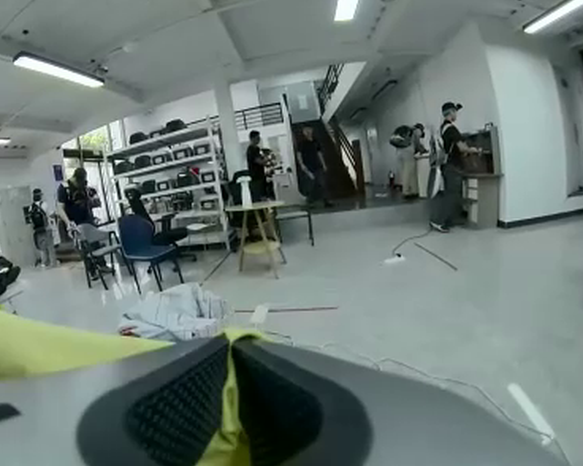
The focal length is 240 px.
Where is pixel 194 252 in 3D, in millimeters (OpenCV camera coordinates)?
(-1347, 288, 3132)

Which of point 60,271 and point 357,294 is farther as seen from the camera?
point 60,271

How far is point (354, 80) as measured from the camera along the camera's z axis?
409.5 centimetres

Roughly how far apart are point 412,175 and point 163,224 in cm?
419.9

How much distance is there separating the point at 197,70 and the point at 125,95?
1.189 meters

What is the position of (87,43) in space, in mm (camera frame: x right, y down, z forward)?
(-2063, -2085, 1527)

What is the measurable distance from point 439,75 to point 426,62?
0.420 metres

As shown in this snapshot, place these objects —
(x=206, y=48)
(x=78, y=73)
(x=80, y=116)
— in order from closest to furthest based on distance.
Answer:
(x=78, y=73), (x=206, y=48), (x=80, y=116)

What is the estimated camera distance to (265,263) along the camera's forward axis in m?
2.663

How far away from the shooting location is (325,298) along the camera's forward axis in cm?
182.3

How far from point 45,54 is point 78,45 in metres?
0.397

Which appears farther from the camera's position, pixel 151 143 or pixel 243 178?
pixel 151 143

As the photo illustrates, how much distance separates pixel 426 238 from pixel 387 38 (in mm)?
2819

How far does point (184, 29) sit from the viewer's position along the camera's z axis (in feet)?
6.470

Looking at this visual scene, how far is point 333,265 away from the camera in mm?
2438

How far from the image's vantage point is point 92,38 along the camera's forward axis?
1503mm

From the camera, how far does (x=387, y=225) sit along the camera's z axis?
366.6cm

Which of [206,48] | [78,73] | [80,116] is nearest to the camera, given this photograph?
[78,73]

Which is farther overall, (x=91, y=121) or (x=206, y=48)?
(x=91, y=121)

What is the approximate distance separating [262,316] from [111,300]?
63.00 inches

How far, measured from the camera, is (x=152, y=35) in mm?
1755

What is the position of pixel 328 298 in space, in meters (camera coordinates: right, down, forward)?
(0.288, 0.493, 1.807)

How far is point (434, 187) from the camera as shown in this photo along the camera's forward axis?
3.149 m
